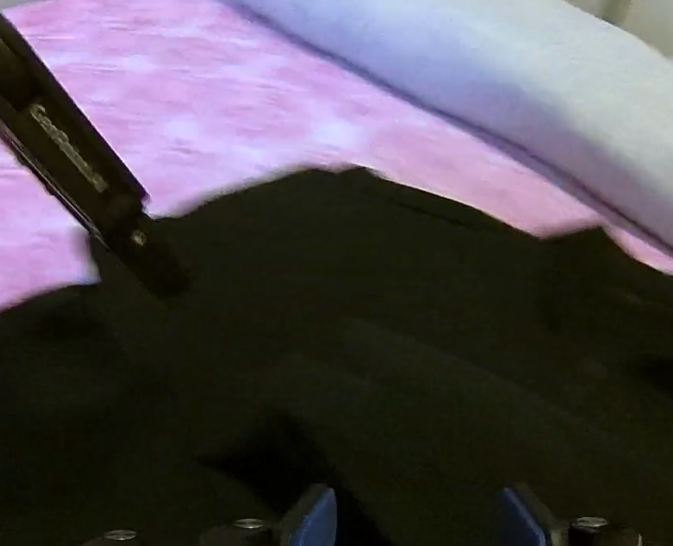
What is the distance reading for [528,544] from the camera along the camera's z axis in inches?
3.58

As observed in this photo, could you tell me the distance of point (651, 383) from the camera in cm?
30.0

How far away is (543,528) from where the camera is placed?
0.292 ft

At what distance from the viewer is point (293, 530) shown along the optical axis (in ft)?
0.309

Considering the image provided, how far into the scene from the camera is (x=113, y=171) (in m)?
0.207
